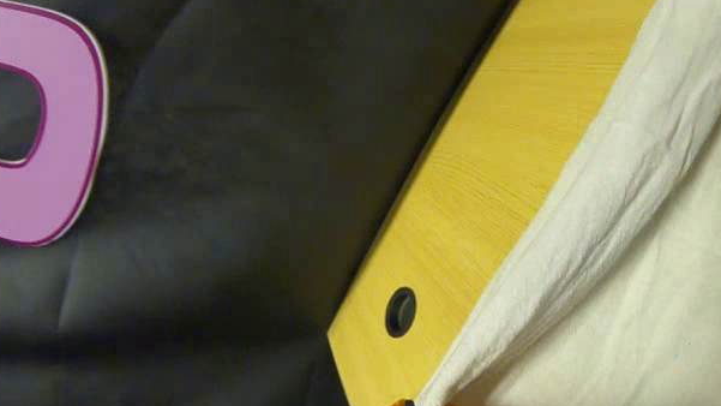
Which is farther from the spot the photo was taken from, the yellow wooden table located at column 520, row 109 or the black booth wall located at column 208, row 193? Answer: black booth wall
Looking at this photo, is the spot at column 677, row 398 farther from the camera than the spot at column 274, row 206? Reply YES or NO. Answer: NO
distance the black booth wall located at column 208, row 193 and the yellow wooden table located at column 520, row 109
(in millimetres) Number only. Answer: 306
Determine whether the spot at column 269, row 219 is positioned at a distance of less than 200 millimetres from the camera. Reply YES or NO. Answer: NO
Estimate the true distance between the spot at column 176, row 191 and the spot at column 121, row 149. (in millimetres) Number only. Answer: 76
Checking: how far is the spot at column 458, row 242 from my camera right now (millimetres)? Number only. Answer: 312
